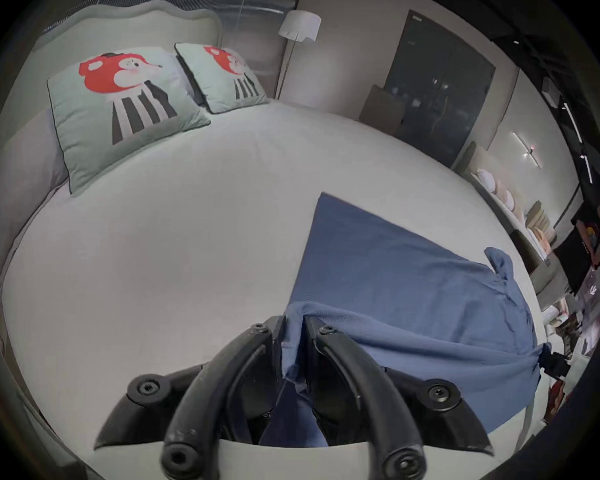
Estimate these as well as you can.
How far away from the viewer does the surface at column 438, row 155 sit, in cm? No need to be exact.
208
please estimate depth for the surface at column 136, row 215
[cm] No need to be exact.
18
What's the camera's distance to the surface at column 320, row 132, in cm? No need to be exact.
54
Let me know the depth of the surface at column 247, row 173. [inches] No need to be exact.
11
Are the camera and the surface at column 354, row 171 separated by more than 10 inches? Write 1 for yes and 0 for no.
1
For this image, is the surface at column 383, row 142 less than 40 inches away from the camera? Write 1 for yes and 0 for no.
1
